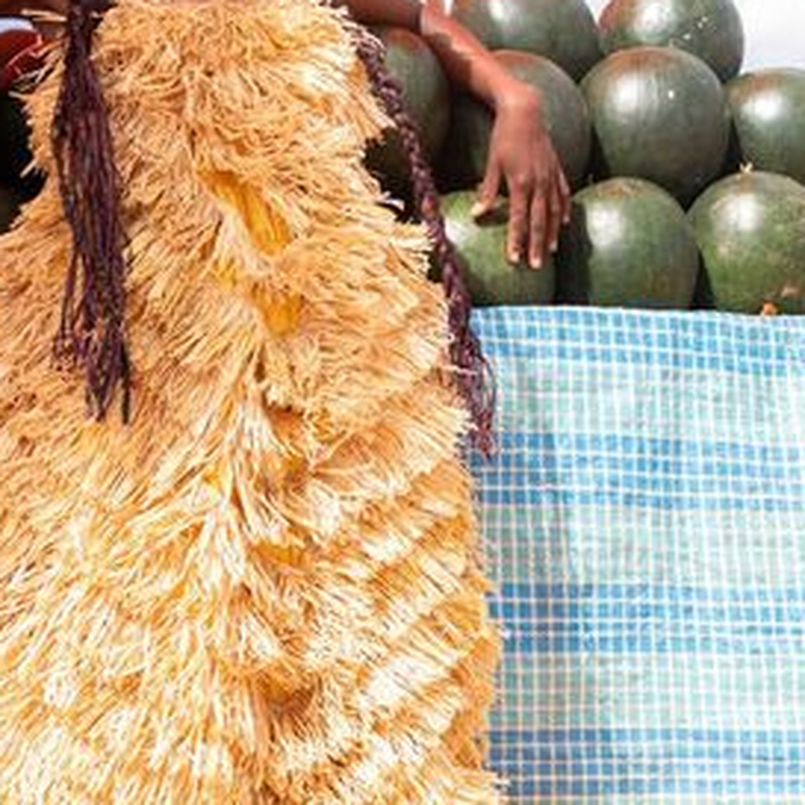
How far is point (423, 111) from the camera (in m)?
3.023
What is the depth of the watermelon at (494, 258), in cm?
310.7
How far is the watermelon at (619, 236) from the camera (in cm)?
322.9
